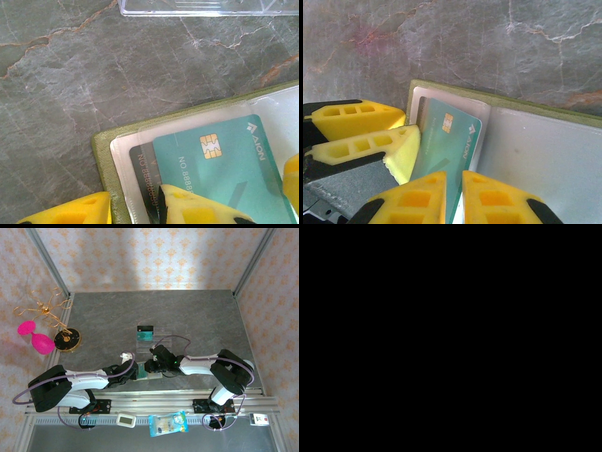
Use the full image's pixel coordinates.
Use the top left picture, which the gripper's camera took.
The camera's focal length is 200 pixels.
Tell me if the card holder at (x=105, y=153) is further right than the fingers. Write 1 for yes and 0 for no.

0

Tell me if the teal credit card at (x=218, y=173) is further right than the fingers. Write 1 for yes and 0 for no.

1

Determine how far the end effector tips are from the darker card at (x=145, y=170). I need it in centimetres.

1.3 centimetres.

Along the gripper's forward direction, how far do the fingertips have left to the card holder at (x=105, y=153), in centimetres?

1.2 centimetres.

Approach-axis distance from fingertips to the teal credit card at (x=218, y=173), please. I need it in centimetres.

0.7 centimetres.

